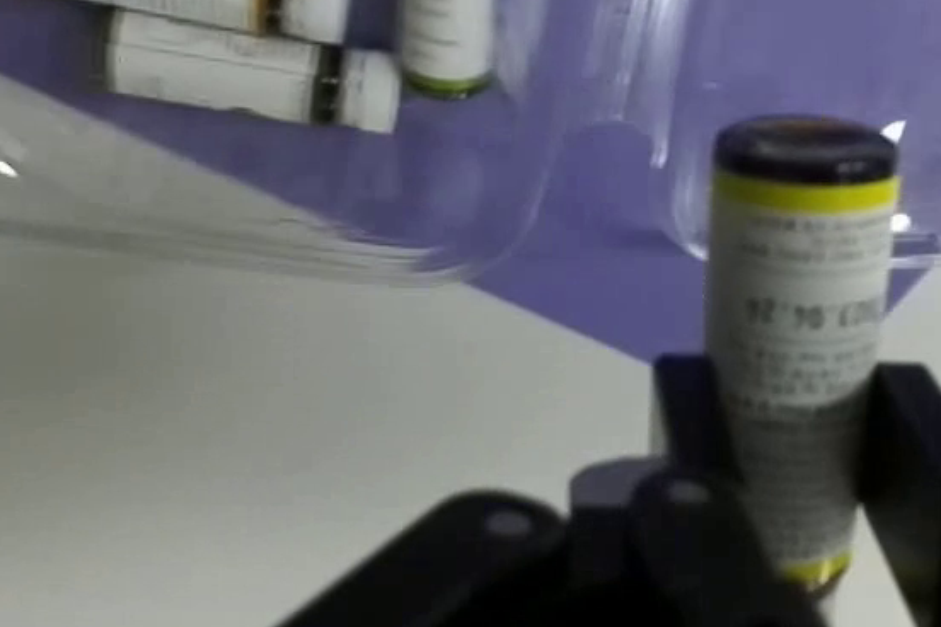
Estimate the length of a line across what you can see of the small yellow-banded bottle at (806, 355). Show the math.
True span ≈ 2.2 cm
Edge pixels: (704, 350), (876, 360)
Span in pixels = √((876 − 704)² + (360 − 350)²) = 172 px
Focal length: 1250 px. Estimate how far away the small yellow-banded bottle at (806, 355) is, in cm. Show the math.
Distance = focal length × true span ÷ span in pixels = 1250 × 2.2 ÷ 172 = 16.0 cm
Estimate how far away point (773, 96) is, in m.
0.349
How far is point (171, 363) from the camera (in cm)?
41.6
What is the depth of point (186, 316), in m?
0.403
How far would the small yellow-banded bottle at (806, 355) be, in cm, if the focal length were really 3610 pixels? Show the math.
Distance = focal length × true span ÷ span in pixels = 3610 × 2.2 ÷ 172 = 46.2 cm
